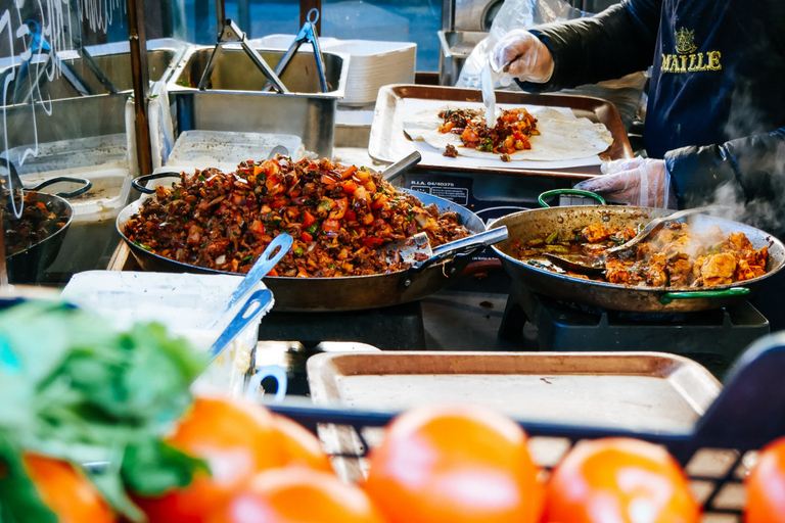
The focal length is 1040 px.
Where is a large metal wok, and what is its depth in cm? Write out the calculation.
Position in the image: (334, 286)
Edge pixels: (138, 262), (457, 274)
Span in the image = √((457 − 138)² + (274 − 262)²) = 319 px
Physical span ≈ 35.5 cm
Distance from the camera = focal length × physical span ÷ span in the image = 1040 × 35.5 ÷ 319 = 115.7 cm
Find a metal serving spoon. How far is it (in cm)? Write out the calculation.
Position in the image: (626, 246)
Edge pixels: (560, 267), (718, 205)
Span in the image = √((718 − 560)² + (267 − 205)²) = 170 px
Physical span ≈ 21.5 cm
Distance from the camera = focal length × physical span ÷ span in the image = 1040 × 21.5 ÷ 170 = 131.5 cm
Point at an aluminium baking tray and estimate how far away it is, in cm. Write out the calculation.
Position in the image: (512, 391)
Edge pixels: (313, 391), (721, 388)
Span in the image = √((721 − 313)² + (391 − 388)²) = 408 px
Physical span ≈ 37.3 cm
Distance from the camera = focal length × physical span ÷ span in the image = 1040 × 37.3 ÷ 408 = 95.1 cm
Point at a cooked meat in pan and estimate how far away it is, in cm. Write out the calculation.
Position in the image: (292, 207)
Edge pixels: (130, 220), (458, 220)
Span in the image = 458 − 130 = 328 px
Physical span ≈ 39.9 cm
Distance from the camera = focal length × physical span ÷ span in the image = 1040 × 39.9 ÷ 328 = 126.5 cm
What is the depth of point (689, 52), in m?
1.686
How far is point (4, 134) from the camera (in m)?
1.068
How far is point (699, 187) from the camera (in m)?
1.493
